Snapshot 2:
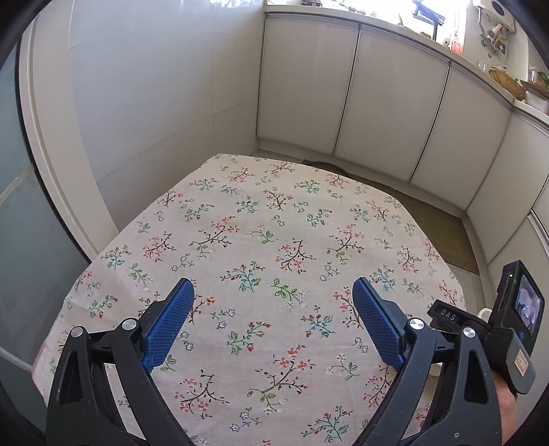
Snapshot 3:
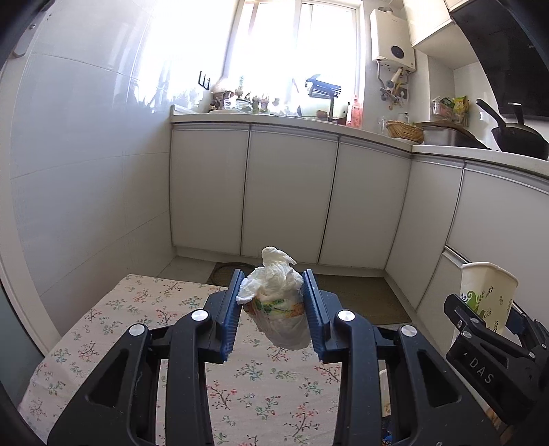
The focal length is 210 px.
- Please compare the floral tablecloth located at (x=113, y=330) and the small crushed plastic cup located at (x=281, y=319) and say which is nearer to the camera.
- the small crushed plastic cup
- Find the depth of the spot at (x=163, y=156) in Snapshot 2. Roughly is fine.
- approximately 50 centimeters
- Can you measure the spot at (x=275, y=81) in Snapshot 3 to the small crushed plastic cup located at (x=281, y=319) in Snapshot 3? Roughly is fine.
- approximately 169 centimeters
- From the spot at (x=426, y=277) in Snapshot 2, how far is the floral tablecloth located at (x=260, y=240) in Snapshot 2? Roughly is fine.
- approximately 28 centimeters
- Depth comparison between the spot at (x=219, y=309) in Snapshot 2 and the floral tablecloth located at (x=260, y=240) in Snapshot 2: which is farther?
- the floral tablecloth located at (x=260, y=240) in Snapshot 2
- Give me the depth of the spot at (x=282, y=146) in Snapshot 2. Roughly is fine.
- approximately 103 centimeters
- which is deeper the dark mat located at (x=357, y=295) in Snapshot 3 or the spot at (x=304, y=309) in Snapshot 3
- the dark mat located at (x=357, y=295) in Snapshot 3
